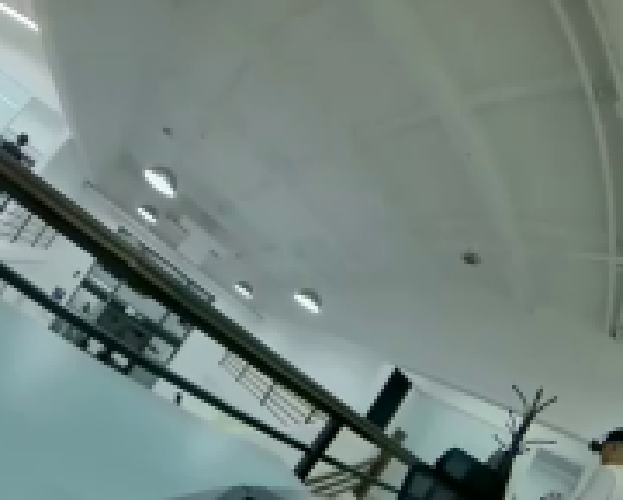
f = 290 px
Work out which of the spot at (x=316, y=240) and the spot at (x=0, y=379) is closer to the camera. the spot at (x=0, y=379)
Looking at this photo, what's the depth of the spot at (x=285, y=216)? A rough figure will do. about 5.0m
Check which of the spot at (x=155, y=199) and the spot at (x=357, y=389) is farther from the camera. the spot at (x=155, y=199)
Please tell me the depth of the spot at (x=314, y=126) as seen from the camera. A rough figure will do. about 3.4m
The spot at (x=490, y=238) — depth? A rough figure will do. about 3.3m
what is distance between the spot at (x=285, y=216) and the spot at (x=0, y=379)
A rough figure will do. about 4.8m
